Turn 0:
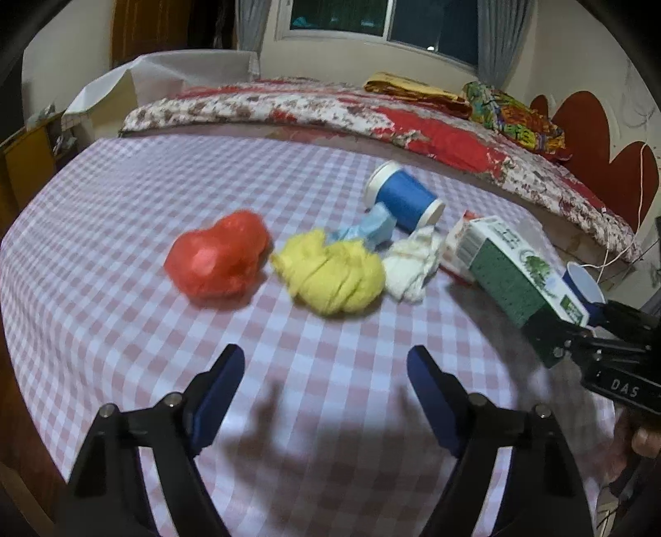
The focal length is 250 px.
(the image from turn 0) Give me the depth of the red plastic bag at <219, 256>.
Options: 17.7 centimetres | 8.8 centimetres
17.7 centimetres
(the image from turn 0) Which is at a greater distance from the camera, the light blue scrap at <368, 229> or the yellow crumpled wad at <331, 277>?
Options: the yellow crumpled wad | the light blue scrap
the light blue scrap
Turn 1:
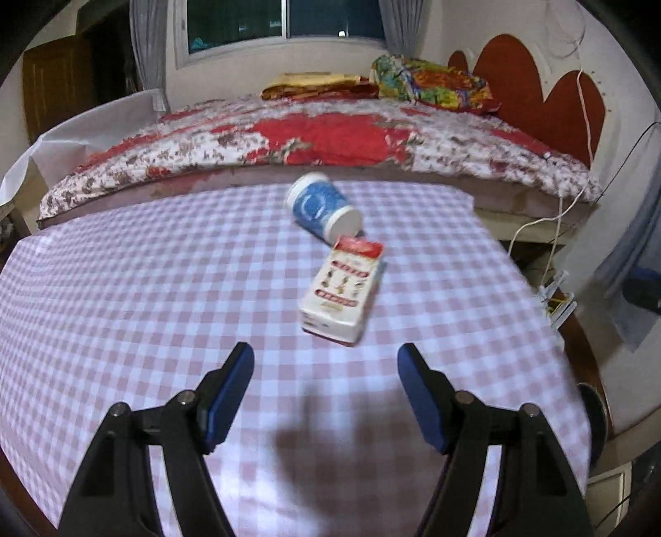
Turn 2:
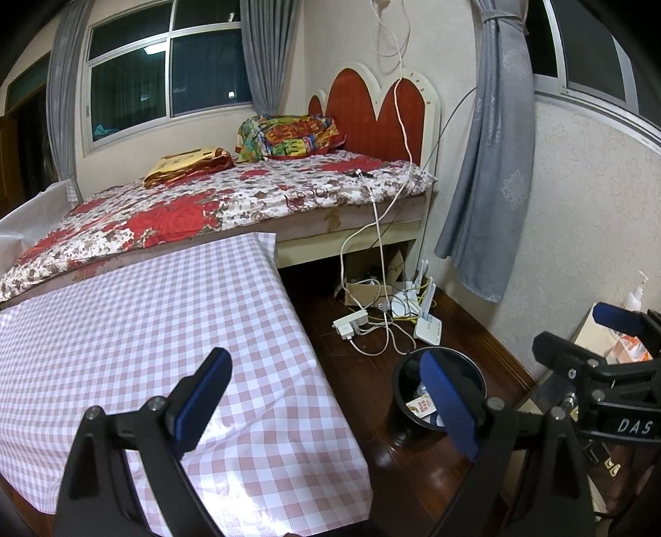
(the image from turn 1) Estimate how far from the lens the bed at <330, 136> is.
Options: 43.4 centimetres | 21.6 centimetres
43.4 centimetres
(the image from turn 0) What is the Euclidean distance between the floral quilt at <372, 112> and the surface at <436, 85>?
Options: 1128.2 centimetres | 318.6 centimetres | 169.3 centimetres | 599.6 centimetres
169.3 centimetres
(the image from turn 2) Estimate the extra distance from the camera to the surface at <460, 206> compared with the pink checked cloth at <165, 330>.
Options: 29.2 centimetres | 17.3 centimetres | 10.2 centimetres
29.2 centimetres
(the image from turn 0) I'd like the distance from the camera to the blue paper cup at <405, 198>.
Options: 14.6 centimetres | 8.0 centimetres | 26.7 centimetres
26.7 centimetres
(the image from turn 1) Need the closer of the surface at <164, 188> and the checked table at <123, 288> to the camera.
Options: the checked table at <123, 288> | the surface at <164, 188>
the checked table at <123, 288>
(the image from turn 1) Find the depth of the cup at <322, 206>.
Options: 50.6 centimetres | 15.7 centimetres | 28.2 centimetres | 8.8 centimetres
28.2 centimetres
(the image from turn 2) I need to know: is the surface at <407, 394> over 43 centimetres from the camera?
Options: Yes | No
Yes
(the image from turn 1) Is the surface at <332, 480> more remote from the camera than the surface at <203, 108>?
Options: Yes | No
No
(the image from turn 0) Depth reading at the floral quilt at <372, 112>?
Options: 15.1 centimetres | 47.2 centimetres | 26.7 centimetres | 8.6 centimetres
47.2 centimetres
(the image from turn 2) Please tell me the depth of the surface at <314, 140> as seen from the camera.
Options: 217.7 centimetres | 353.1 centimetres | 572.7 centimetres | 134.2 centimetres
134.2 centimetres
